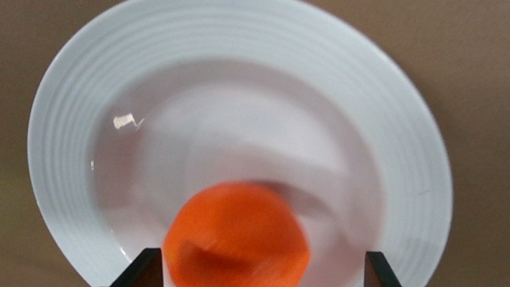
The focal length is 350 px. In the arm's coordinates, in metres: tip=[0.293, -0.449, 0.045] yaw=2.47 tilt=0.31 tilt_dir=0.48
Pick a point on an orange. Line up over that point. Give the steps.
Orange: pixel (237, 251)
Spot straight below the gripper: (264, 270)
Error right in the image ≈ -0.009 m
Error up in the image ≈ 0.018 m
Image right, in the arm's axes = (cos(yaw), sin(yaw)) = (cos(2.47), sin(2.47)) = (-0.783, 0.622)
Image up, in the arm's axes = (-sin(yaw), cos(yaw)) = (-0.622, -0.783)
Move = error right × image right + error up × image up = -0.009 × (-0.783, 0.622) + 0.018 × (-0.622, -0.783) = (-0.004, -0.020) m
New position = tip + move = (0.293, -0.449) + (-0.004, -0.020) = (0.289, -0.469) m
Length of the move = √((-0.004)² + (-0.020)²) = 0.02040 m
Already lined up (within 0.02 m)? 0.02040 ≥ 0.02, so no
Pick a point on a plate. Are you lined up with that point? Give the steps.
Plate: pixel (390, 137)
Spot straight below the gripper: (264, 270)
Error right in the image ≈ 0.056 m
Error up in the image ≈ 0.061 m
Image right, in the arm's axes = (cos(yaw), sin(yaw)) = (cos(2.47), sin(2.47)) = (-0.783, 0.622)
Image up, in the arm's axes = (-sin(yaw), cos(yaw)) = (-0.622, -0.783)
Move = error right × image right + error up × image up = 0.056 × (-0.783, 0.622) + 0.061 × (-0.622, -0.783) = (-0.082, -0.013) m
New position = tip + move = (0.293, -0.449) + (-0.082, -0.013) = (0.211, -0.462) m
Length of the move = √((-0.082)² + (-0.013)²) = 0.083 m
Lined up (within 0.02 m)? 0.083 ≥ 0.02, so no
